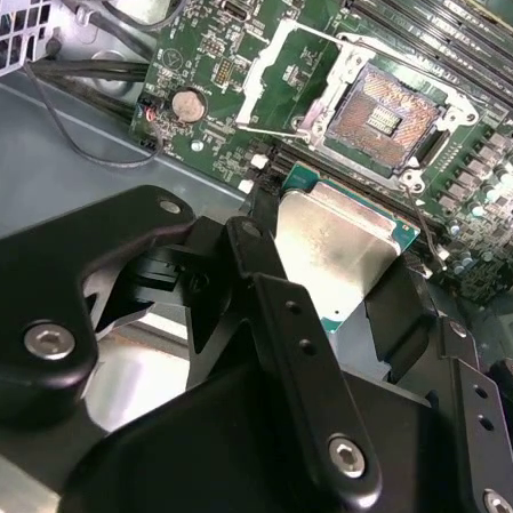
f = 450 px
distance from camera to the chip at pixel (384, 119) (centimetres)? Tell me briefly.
The camera sees the chip at pixel (384, 119) at a depth of 28.7 cm.
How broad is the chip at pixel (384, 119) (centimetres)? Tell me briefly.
The width across the chip at pixel (384, 119) works out to 5.6 cm.
